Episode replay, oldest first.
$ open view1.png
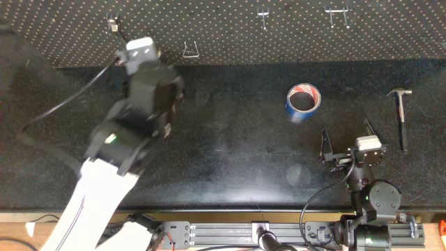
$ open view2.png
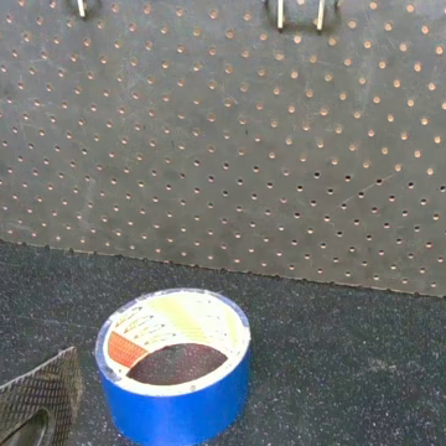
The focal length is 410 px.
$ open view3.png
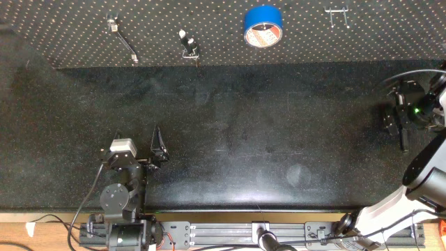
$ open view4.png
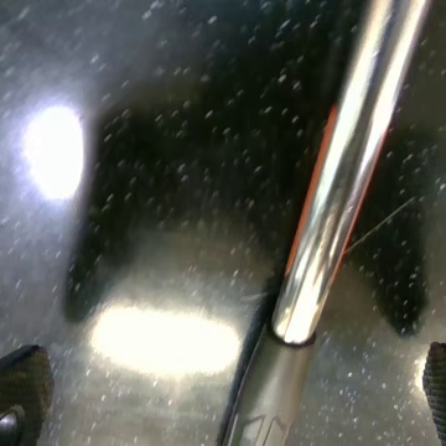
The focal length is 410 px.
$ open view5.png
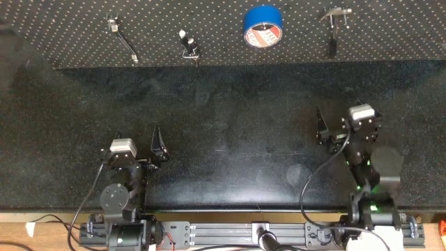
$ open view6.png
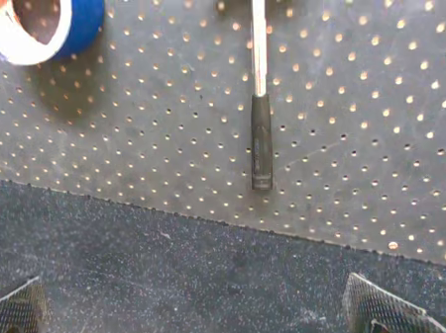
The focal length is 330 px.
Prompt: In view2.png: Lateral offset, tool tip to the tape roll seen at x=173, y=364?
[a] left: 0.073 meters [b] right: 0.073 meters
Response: a

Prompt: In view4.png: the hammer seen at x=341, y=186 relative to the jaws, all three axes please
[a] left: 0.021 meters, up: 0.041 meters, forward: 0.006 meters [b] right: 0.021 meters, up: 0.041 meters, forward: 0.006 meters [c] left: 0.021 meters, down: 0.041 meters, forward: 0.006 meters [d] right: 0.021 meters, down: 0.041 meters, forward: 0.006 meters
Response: b

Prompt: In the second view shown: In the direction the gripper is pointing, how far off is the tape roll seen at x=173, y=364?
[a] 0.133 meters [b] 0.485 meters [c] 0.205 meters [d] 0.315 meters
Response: a

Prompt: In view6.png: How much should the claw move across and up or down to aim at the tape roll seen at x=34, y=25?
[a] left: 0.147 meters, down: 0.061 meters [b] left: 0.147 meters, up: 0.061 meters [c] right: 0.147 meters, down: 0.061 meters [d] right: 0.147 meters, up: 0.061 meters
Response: b

